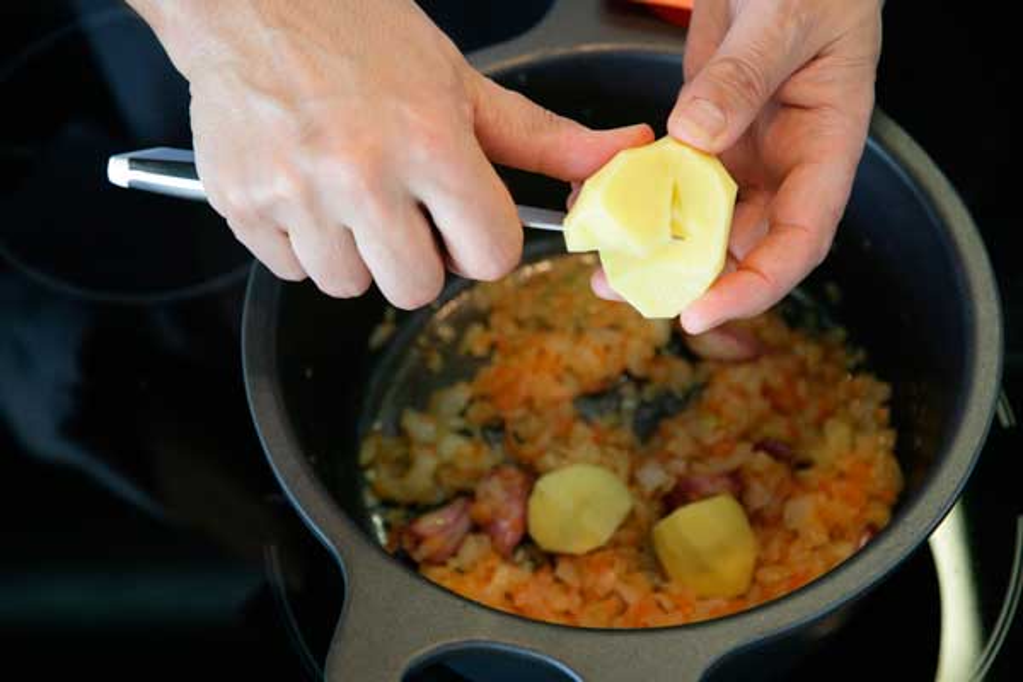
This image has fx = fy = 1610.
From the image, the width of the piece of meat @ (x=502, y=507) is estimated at 2.0 cm.
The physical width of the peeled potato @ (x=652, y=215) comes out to 5.6 cm.
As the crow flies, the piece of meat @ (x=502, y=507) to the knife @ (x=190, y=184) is 18.2 cm.
